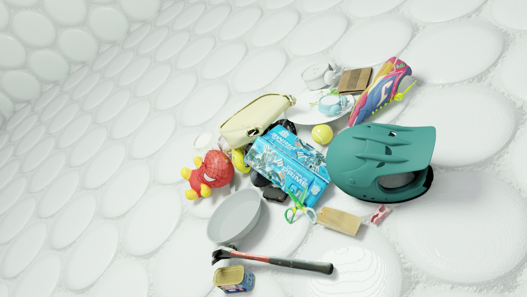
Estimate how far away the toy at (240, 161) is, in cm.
125.5
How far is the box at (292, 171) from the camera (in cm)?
108.4
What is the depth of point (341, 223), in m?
0.95
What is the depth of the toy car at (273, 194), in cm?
112.9
